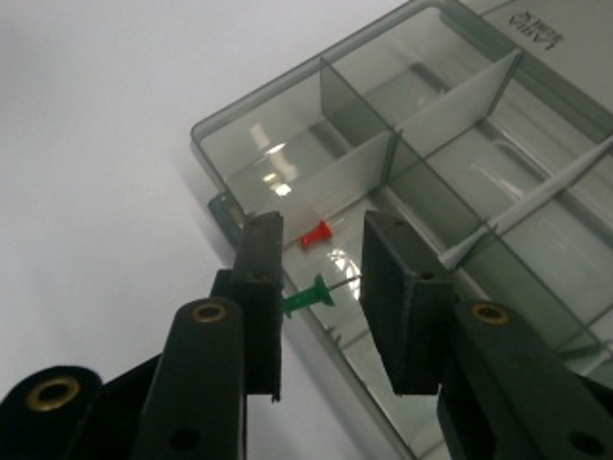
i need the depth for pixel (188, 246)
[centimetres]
Roughly 18.7 centimetres
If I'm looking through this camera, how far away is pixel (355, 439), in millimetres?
Roughly 154 millimetres
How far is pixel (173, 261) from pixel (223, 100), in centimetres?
Roughly 9.1 centimetres
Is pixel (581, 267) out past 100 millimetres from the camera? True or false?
True
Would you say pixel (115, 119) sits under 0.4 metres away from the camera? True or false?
True
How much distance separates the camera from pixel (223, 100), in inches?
Roughly 8.6 inches
